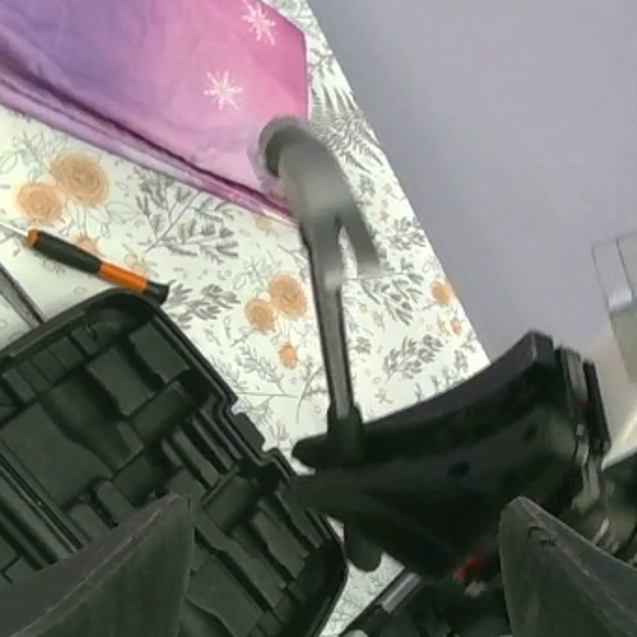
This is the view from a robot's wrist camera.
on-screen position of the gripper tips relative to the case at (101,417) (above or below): below
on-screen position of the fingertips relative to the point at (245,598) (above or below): above
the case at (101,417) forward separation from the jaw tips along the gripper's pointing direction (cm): 19.6
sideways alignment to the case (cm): left 15.0
